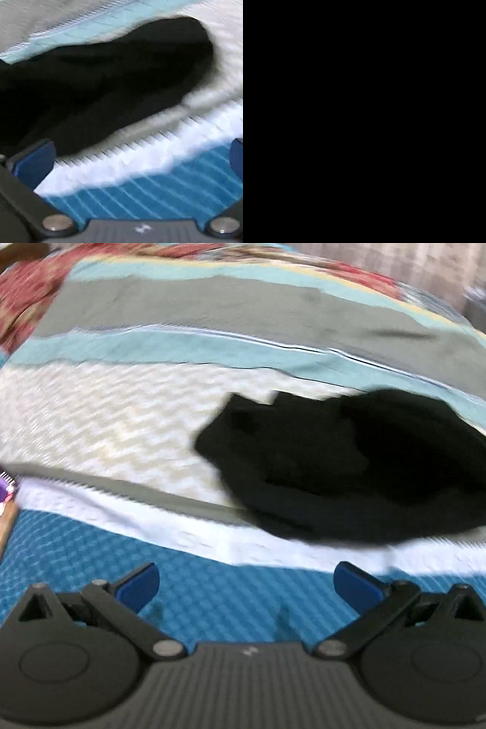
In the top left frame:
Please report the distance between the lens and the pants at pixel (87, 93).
approx. 0.309 metres
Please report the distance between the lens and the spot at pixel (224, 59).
approx. 0.314 metres
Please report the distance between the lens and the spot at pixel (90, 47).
approx. 0.311 metres
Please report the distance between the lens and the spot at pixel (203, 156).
approx. 0.236 metres
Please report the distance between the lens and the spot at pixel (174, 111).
approx. 0.290 metres
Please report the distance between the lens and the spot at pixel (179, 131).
approx. 0.269 metres
